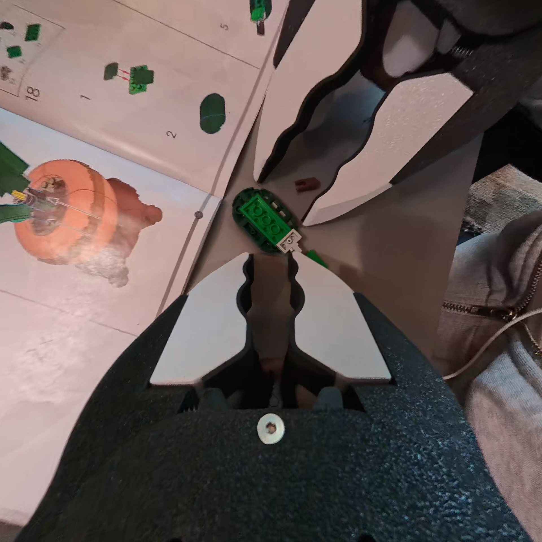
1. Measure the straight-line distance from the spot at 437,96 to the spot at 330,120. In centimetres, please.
8.8 cm
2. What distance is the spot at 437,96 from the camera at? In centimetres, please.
9.1 cm
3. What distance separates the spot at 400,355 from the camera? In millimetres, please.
69 mm
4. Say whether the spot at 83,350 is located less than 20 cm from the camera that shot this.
yes
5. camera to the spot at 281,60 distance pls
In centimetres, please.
10.8 cm
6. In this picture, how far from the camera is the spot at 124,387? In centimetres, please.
6.2 cm
